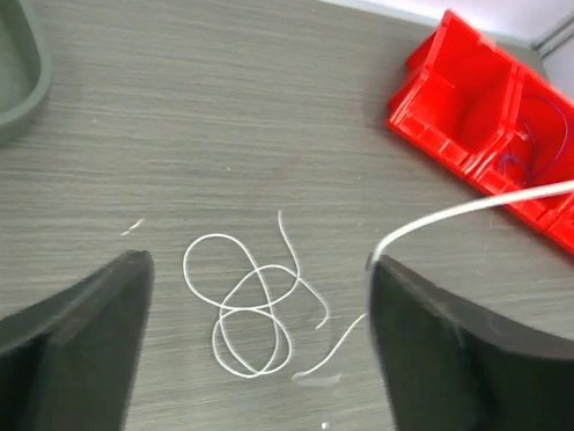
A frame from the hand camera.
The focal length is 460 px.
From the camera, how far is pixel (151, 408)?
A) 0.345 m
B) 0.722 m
A
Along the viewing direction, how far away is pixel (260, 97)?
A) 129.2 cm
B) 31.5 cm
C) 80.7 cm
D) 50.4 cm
D
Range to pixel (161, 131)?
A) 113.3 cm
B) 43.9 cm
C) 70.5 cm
B
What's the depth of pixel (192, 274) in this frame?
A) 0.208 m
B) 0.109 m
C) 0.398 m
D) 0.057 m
C
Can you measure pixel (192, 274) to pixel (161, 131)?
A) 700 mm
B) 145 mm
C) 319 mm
B
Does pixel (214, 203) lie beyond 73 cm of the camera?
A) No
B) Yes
A
